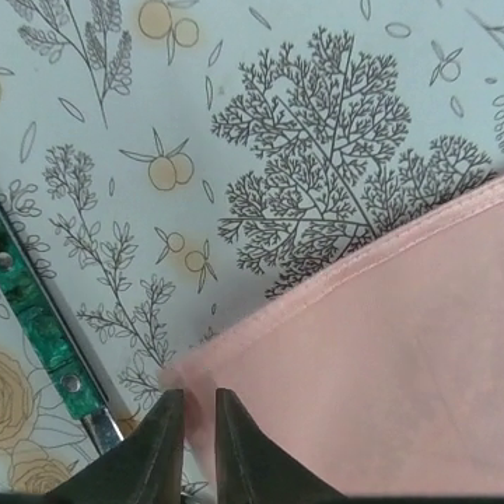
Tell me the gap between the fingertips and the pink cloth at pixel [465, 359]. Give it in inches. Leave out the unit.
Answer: 3.6
